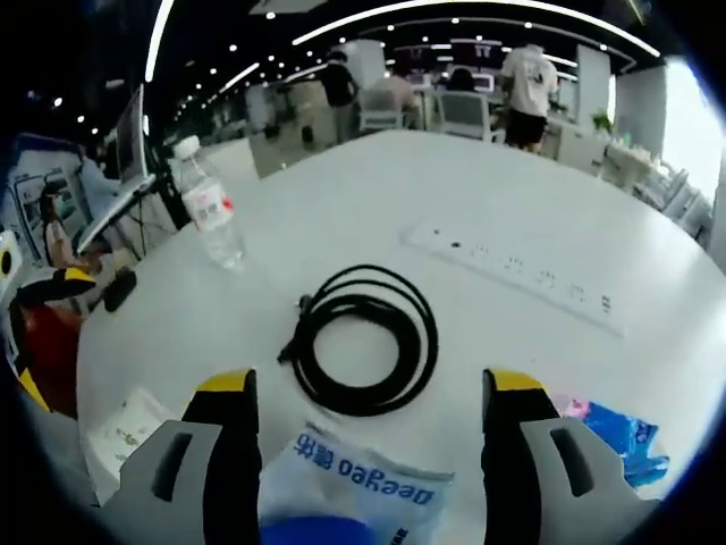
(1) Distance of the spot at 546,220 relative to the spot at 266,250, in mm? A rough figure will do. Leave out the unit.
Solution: 401
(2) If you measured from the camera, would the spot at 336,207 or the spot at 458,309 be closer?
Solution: spot at 458,309
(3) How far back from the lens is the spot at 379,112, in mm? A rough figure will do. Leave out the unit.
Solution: 2361
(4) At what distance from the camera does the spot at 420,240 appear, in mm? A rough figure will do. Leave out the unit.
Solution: 274
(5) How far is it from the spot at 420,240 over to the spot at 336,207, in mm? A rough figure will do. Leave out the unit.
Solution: 152
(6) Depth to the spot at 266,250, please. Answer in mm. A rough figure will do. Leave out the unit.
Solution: 299
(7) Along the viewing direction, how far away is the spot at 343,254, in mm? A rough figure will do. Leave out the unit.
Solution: 270
